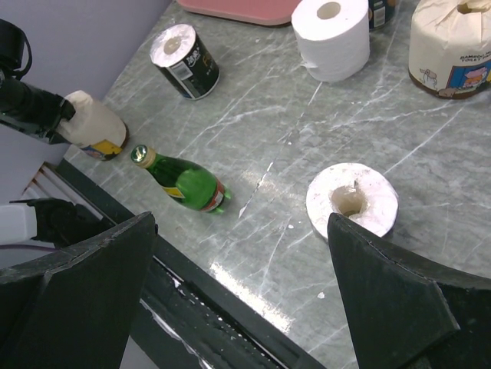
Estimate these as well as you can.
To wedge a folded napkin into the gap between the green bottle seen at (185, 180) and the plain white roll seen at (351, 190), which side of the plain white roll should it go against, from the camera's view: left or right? left
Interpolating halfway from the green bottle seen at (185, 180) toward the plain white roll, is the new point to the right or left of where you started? right
